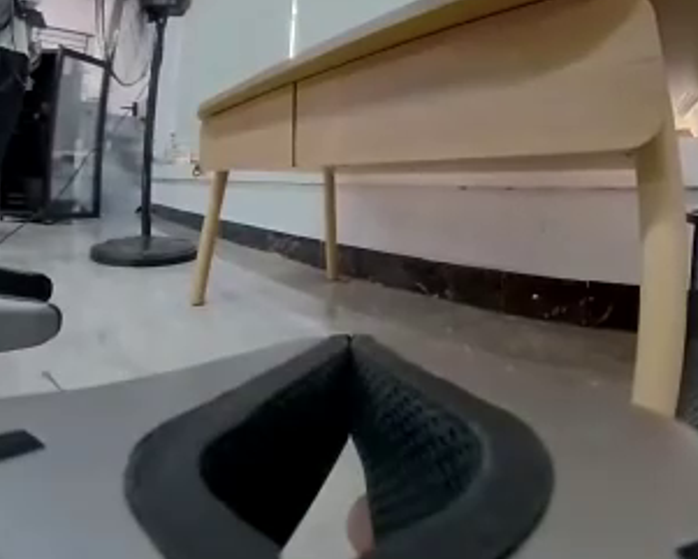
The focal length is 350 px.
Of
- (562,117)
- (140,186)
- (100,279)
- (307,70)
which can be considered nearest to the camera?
(562,117)

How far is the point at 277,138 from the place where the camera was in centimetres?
46.6

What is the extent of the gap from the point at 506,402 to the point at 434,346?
19.8cm

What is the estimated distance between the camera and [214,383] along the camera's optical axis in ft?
1.69

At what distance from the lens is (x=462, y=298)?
88.0cm

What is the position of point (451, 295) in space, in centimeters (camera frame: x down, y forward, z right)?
(4.8, 90.2, 26.0)

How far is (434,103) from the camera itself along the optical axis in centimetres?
27.3

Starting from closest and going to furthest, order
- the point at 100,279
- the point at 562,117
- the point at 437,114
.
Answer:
1. the point at 562,117
2. the point at 437,114
3. the point at 100,279

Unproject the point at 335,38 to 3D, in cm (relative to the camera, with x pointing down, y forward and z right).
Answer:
(-24.9, 30.5, -1.6)

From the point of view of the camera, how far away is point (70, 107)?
1.63 m

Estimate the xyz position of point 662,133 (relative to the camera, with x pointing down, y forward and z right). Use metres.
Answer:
(-0.085, 0.179, 0.221)

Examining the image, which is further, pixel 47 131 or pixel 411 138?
pixel 47 131

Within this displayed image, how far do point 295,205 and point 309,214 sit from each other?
9.1 centimetres

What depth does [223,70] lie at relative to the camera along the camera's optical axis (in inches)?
74.78

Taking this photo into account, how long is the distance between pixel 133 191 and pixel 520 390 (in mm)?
3070

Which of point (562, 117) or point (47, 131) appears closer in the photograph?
point (562, 117)

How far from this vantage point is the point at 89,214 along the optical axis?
200.3cm

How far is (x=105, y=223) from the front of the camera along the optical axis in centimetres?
197.3

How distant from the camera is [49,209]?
173.7cm

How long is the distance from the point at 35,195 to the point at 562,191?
252.2 centimetres

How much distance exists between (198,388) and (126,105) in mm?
3162

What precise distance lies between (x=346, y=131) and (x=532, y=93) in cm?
20.9

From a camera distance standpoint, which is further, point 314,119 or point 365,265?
point 365,265
